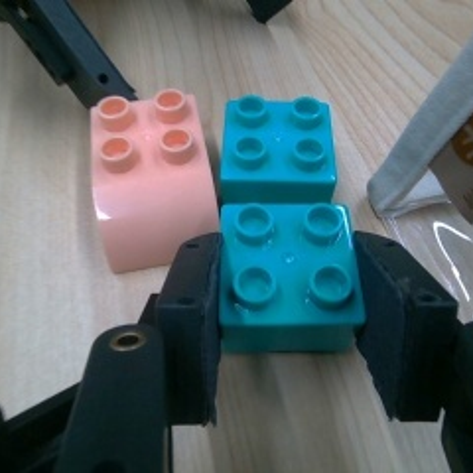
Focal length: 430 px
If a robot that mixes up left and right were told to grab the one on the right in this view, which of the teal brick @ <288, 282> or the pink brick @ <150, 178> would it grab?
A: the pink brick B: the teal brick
A: the pink brick
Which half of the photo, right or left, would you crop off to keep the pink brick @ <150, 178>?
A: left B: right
B: right
